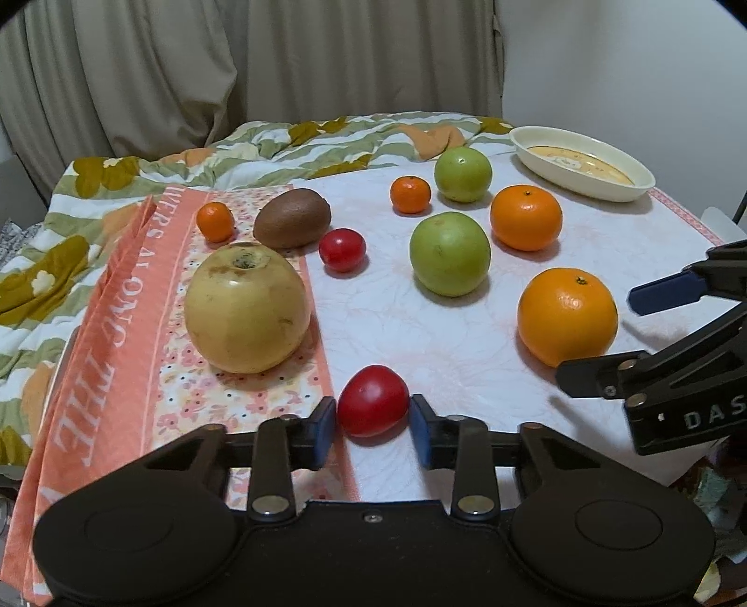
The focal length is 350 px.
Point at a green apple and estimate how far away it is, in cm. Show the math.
Location: (449, 247)
Edge pixels: (437, 215), (463, 294)
Size in pixels = √((463 − 437)² + (294 − 215)²) = 83 px
True size ≈ 5.1 cm
Distance from the camera = focal length × true size / size in pixels = 350 × 5.1 / 83 = 21.5 cm
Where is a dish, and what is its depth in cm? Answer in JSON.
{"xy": [584, 165], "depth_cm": 37.6}
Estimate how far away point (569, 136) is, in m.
0.401
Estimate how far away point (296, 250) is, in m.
0.268
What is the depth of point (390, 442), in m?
0.158
